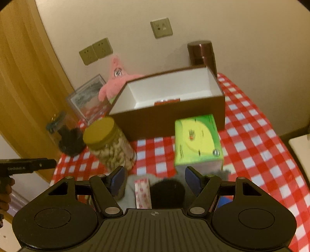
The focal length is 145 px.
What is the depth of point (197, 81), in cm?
54.3
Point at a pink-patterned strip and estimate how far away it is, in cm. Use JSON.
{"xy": [142, 192], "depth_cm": 27.2}
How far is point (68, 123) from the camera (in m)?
0.460
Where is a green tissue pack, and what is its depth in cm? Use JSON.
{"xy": [197, 143], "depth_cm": 28.3}
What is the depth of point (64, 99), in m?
0.628
